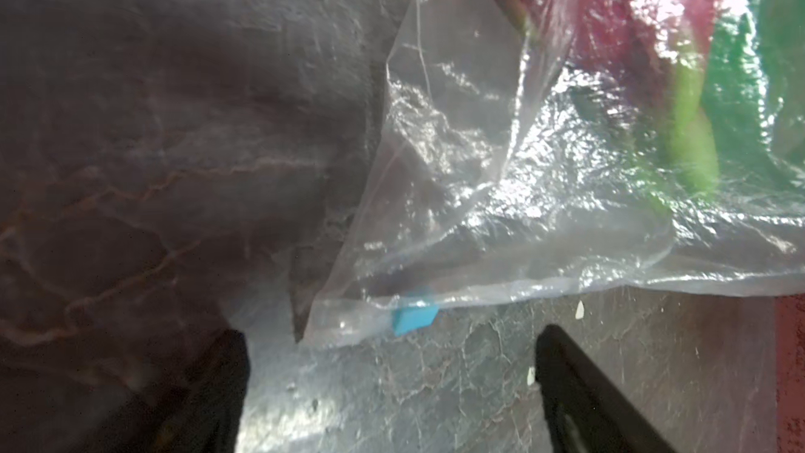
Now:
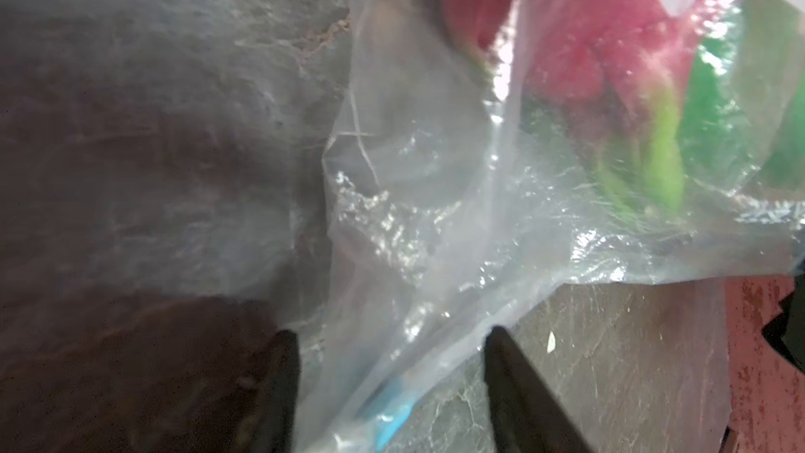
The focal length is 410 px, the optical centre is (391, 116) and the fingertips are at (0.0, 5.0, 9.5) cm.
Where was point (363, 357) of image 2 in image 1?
[389, 243]
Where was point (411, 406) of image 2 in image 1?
[437, 309]
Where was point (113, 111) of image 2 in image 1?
[254, 9]
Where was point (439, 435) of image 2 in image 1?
[471, 351]
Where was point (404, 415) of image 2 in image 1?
[429, 313]
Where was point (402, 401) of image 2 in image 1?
[425, 298]
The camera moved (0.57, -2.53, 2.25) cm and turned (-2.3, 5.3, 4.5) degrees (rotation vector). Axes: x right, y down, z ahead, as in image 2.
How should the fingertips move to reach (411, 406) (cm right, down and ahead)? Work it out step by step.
In image 1: (437, 309)
Lens distortion: small
Without the rotation = (437, 309) rotated by (2.3, -5.3, -4.5) degrees = (412, 285)
Disparity in y = 285 - 406 = -121 px
Pixels from centre = 285 - 116 = 169 px
Depth = (focal length * move down - pixels from centre * move ahead) / disparity = (410 * (-2.53) - 169 * 2.25) / (-121) = (-1037.3 - 380.25) / (-121) = -1417.55 / (-121) = 11.7 cm
Right of the camera ~ 0.6 cm
Down from the camera ~ 7.8 cm
Offset = (right, down, depth) - fingertips = (0.6, 7.8, 11.7) - (0.0, 5.0, 9.5) = (0.6, 2.8, 2.2) cm
Between the fingers? no
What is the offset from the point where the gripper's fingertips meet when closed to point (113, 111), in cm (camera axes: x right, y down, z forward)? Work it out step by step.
In image 1: (254, 9)
Lens distortion: small
Without the rotation = (254, 9) rotated by (2.3, -5.3, -4.5) degrees = (199, 0)
Disparity in y = 0 - 111 = -111 px
Pixels from centre = 0 - 116 = -116 px
Depth = (focal length * move down - pixels from centre * move ahead) / disparity = (410 * (-2.53) - (-116) * 2.25) / (-111) = (-1037.3 - (-261)) / (-111) = -776.3 / (-111) = 7.0 cm
Right of the camera = (x - centre x) * depth / focal length = (113 - 391) * 7.0 / 410 = -4.7 cm
Down from the camera = (y - centre y) * depth / focal length = (111 - 116) * 7.0 / 410 = -0.1 cm
Offset = (right, down, depth) - fingertips = (-4.7, -0.1, 7.0) - (0.0, 5.0, 9.5) = (-4.7, -5.1, -2.5) cm
Between the fingers? no
